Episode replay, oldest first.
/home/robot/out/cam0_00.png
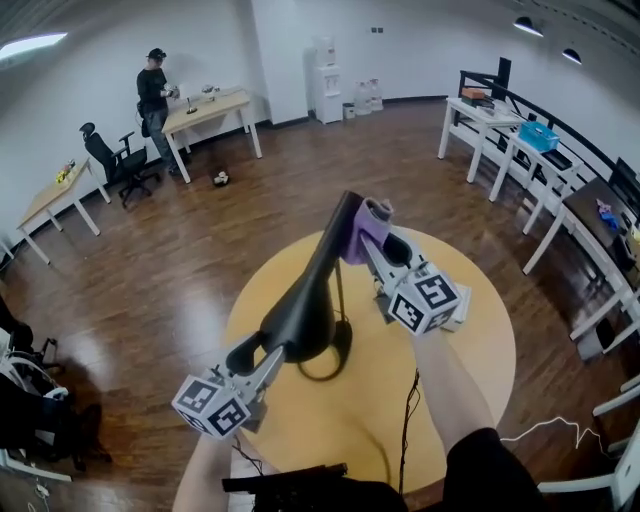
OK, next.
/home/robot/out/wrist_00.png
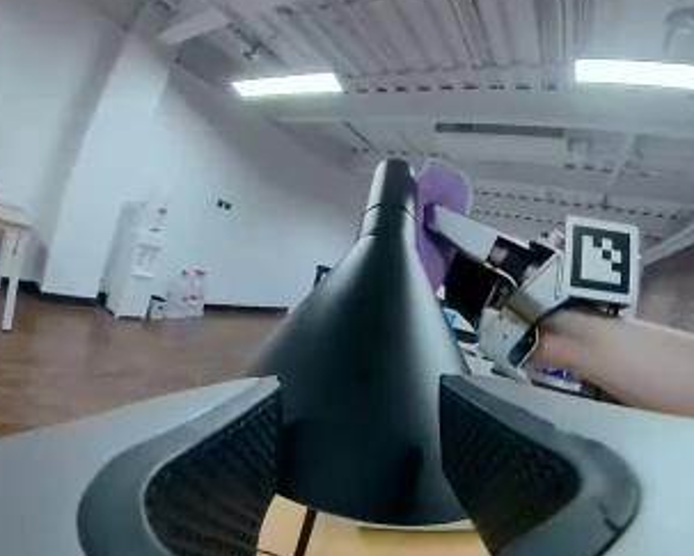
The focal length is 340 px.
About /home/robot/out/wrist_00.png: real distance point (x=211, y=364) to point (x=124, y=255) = 1.32 metres.
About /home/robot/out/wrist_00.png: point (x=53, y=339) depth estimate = 2.04 metres.
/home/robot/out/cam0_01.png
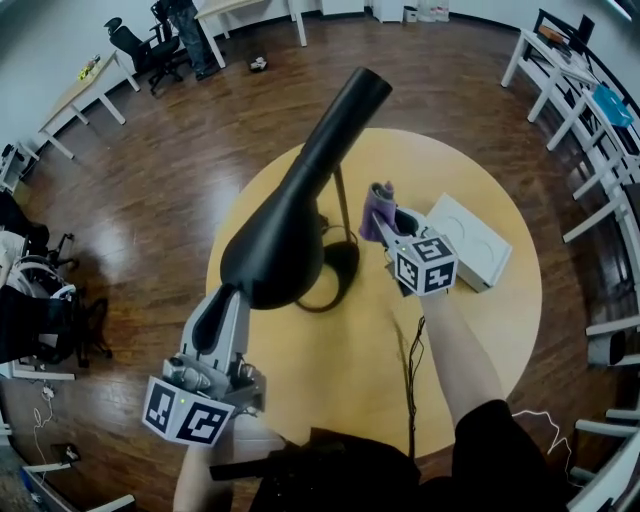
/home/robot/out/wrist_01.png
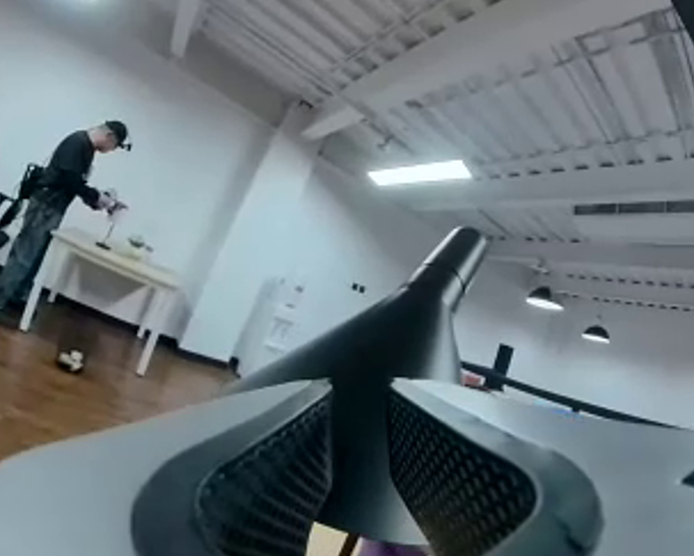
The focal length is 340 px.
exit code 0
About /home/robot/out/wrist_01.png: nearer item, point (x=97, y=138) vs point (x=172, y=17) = Point (x=97, y=138).
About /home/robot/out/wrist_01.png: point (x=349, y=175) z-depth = 3.93 metres.
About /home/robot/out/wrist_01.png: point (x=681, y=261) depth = 2.97 metres.
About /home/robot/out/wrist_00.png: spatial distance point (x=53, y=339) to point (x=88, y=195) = 1.25 metres.
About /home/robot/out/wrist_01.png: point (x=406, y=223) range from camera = 4.49 metres.
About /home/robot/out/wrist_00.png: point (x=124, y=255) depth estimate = 2.94 metres.
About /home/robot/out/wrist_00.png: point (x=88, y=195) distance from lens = 2.55 metres.
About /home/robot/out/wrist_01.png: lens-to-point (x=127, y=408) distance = 1.92 metres.
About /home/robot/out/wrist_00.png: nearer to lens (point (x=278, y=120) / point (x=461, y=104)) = Point (x=461, y=104).
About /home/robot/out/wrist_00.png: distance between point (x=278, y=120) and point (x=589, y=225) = 4.20 metres.
